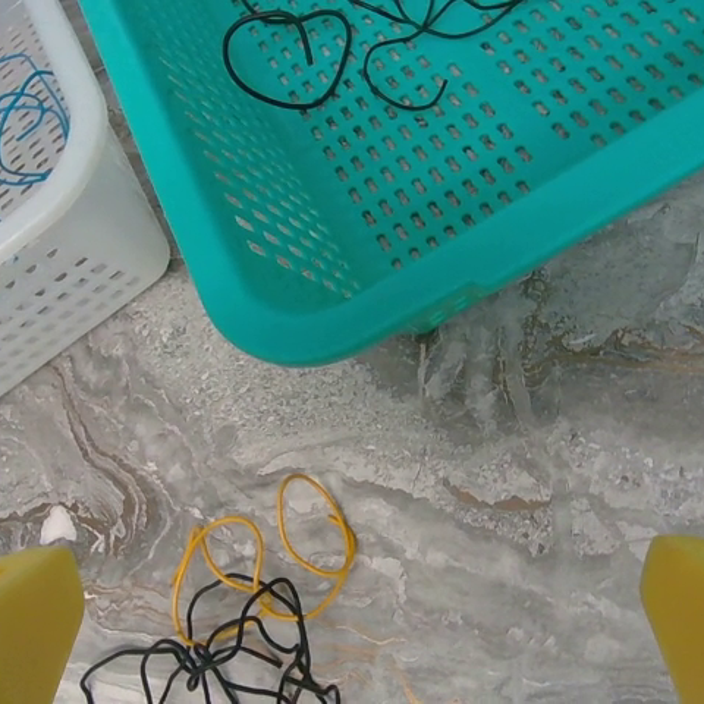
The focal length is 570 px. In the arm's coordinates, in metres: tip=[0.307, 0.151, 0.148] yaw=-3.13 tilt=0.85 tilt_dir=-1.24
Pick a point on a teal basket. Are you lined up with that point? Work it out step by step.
Teal basket: at (342, 226)
Where the gripper would land, going straight down: (482, 564)
Error right in the picture ~ -0.048 m
Error up in the picture ~ 0.148 m
Picture right, in the arm's axes = (cos(yaw), sin(yaw)) = (cos(-3.13), sin(-3.13)) = (-1.000, -0.012)
Picture up, in the arm's axes = (-sin(yaw), cos(yaw)) = (0.012, -1.000)
Move = error right * picture right + error up * picture up = -0.048 * (-1.000, -0.012) + 0.148 * (0.012, -1.000) = (0.050, -0.147) m
Target = tip + move = (0.307, 0.151) + (0.050, -0.147) = (0.357, 0.004) m
Distance to move = sqrt(0.050**2 + (-0.147)**2) = 0.155 m
Lined up (within 0.02 m)? 0.155 >= 0.02, so no
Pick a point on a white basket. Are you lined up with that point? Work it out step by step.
White basket: at (75, 248)
Where the gripper would land, going straight down: (482, 564)
Error right in the picture ~ -0.136 m
Error up in the picture ~ 0.120 m
Picture right, in the arm's axes = (cos(yaw), sin(yaw)) = (cos(-3.13), sin(-3.13)) = (-1.000, -0.012)
Picture up, in the arm's axes = (-sin(yaw), cos(yaw)) = (0.012, -1.000)
Move = error right * picture right + error up * picture up = -0.136 * (-1.000, -0.012) + 0.120 * (0.012, -1.000) = (0.137, -0.118) m
Target = tip + move = (0.307, 0.151) + (0.137, -0.118) = (0.444, 0.033) m
Distance to move = sqrt(0.137**2 + (-0.118)**2) = 0.181 m
Lined up (within 0.02 m)? 0.181 >= 0.02, so no
